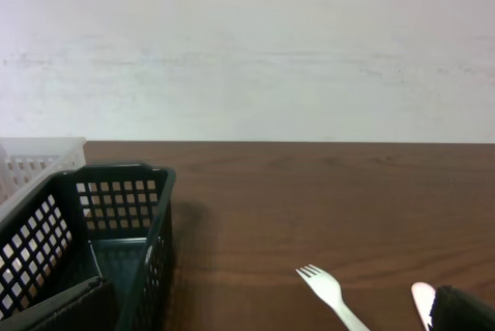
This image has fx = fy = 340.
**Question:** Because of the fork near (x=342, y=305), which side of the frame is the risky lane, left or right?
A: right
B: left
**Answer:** A: right

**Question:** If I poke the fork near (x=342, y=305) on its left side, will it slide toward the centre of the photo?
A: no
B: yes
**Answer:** A: no

